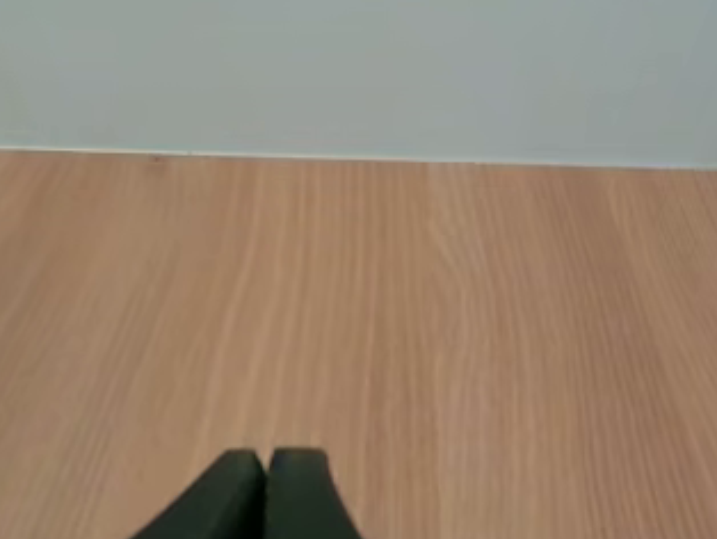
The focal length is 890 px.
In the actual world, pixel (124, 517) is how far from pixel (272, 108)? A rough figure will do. 217 millimetres
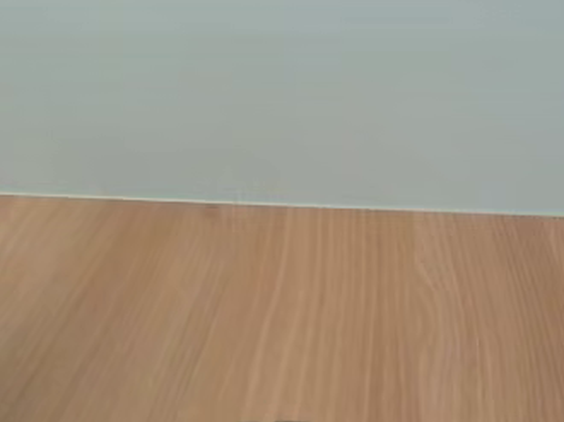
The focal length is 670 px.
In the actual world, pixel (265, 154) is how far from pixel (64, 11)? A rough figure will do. 139 millimetres
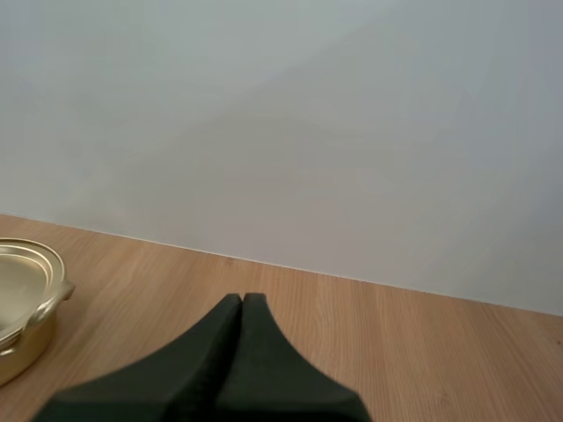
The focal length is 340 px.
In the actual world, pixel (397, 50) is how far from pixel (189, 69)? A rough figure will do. 227 millimetres
